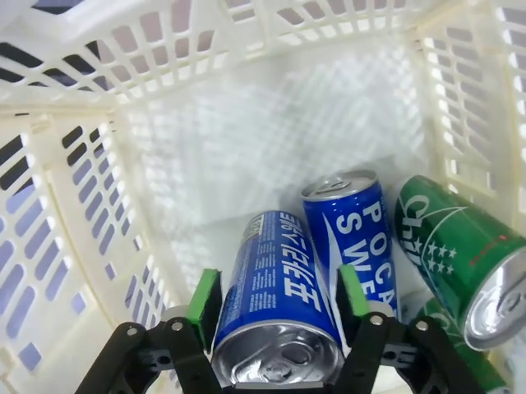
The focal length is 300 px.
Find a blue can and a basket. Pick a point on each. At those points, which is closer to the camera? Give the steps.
Blue can: pixel (343, 207), depth ~ 16.6 cm
Basket: pixel (161, 121), depth ~ 20.5 cm
Compare the depths: 16.6 < 20.5
Closer: blue can
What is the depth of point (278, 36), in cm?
15.5
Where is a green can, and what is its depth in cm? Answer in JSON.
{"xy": [468, 256], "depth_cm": 10.5}
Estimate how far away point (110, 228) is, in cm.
17.6
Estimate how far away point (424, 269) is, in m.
0.139
